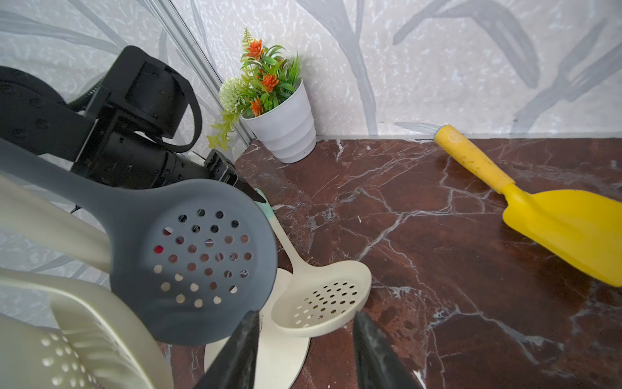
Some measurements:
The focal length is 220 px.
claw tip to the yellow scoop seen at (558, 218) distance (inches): 9.8
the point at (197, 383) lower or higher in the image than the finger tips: lower
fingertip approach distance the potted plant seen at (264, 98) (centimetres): 31.9
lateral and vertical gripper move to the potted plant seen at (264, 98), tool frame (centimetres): left 6.7, up 6.2
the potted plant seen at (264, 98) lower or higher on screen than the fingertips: higher
